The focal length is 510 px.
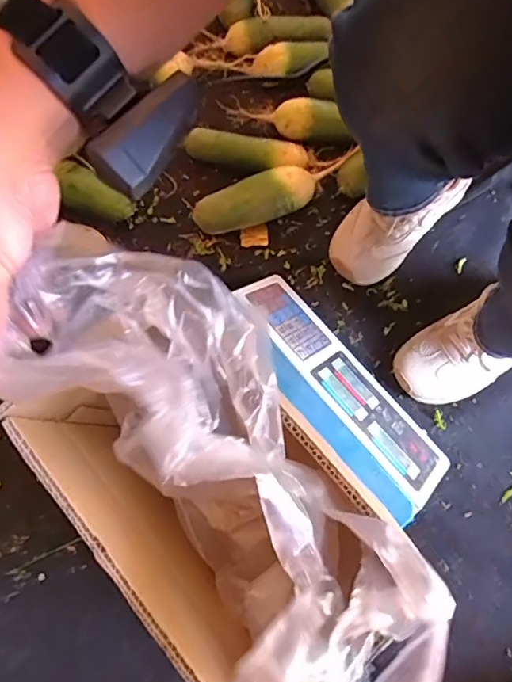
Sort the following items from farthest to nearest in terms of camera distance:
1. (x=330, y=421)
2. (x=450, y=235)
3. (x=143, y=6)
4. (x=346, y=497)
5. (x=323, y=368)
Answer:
(x=450, y=235) → (x=323, y=368) → (x=330, y=421) → (x=346, y=497) → (x=143, y=6)

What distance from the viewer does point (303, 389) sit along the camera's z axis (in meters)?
0.589

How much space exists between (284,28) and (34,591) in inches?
32.83

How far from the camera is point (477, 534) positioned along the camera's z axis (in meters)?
0.635

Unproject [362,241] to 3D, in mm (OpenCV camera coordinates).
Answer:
(147, -136, 673)

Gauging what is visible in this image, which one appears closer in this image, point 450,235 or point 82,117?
point 82,117

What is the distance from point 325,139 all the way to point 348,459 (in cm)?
45.2

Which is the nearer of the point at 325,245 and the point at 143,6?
the point at 143,6

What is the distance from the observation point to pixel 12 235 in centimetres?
26.1

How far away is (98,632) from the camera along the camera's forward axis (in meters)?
0.667

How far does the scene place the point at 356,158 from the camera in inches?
26.28

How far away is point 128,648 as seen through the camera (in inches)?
25.94

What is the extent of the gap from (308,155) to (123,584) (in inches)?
23.02

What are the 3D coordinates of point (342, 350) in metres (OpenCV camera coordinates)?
(0.118, 0.011, 0.673)

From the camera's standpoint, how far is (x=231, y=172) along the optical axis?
2.293 feet

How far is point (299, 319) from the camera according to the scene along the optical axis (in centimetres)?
66.1

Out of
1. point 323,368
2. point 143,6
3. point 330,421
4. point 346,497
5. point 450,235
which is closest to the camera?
point 143,6

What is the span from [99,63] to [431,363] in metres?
0.516

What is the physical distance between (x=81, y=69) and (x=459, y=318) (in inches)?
20.32

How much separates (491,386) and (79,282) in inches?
21.97

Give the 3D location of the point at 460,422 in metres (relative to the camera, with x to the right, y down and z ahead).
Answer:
(0.270, 0.105, 0.656)

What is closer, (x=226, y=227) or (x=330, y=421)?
(x=330, y=421)

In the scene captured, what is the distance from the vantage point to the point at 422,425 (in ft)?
2.161
